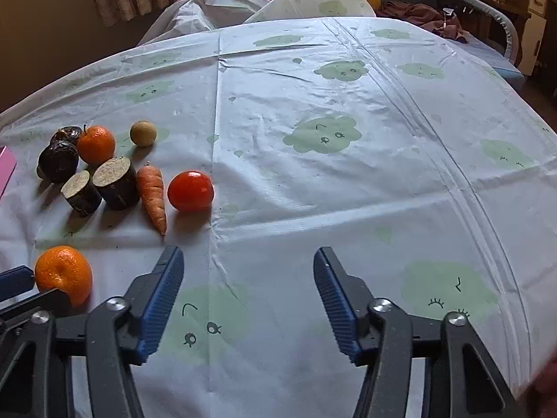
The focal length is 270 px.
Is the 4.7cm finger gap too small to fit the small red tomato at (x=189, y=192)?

no

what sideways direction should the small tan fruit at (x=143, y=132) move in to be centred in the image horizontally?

right

